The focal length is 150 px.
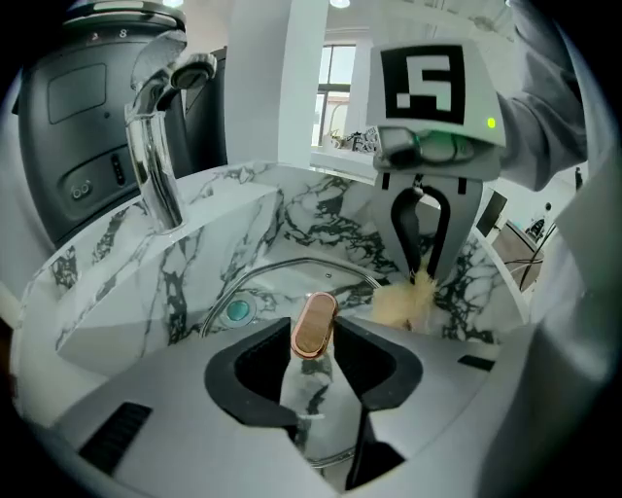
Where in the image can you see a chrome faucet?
(155, 146)

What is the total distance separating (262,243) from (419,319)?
10.87 inches

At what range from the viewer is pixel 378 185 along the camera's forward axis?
0.128m

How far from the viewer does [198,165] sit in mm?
633

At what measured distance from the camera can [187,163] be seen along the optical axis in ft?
1.352

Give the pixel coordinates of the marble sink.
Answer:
(107,281)

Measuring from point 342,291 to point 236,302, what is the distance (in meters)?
0.184

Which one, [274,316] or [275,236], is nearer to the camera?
[274,316]

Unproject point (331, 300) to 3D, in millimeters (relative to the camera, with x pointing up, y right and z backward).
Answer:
(-60, 24, -161)

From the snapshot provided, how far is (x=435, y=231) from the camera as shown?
19.8 cm

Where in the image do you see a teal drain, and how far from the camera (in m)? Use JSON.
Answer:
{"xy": [236, 311], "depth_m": 0.208}

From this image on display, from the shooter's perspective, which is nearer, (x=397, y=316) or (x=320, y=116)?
(x=397, y=316)

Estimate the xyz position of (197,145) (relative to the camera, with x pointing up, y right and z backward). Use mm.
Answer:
(562, -620, -593)

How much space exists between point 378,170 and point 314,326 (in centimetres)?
16.4

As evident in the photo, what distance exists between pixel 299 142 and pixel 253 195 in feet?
1.137

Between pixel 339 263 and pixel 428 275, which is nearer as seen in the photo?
pixel 428 275

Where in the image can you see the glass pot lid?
[283, 271]

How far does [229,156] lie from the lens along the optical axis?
1.524 ft

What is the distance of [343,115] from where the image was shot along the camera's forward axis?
3429 mm

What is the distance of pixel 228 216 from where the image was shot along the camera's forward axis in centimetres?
18.8

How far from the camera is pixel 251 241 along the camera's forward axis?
0.834 feet
